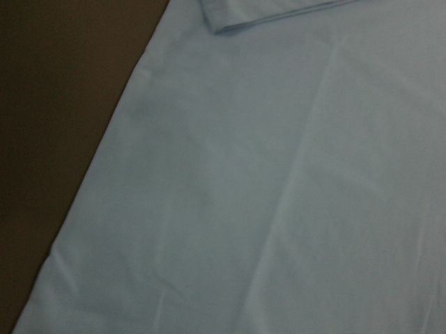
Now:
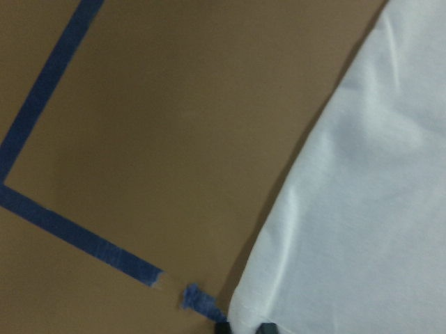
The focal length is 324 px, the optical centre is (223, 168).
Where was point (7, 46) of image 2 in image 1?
out of view
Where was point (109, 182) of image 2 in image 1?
out of view
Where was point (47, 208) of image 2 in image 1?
out of view
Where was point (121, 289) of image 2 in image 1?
out of view
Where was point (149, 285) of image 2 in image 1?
out of view
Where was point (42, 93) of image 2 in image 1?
out of view
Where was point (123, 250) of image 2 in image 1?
out of view
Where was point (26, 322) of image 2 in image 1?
out of view
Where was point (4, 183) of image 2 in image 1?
out of view
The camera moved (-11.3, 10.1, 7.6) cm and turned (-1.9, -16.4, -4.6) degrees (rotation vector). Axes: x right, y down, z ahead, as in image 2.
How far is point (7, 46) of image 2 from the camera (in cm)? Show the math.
Same point in image 1: out of view, so can't triangulate
Depth ≈ 15.7 cm
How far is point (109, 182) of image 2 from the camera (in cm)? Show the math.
Same point in image 1: out of view, so can't triangulate
Depth ≈ 15.7 cm
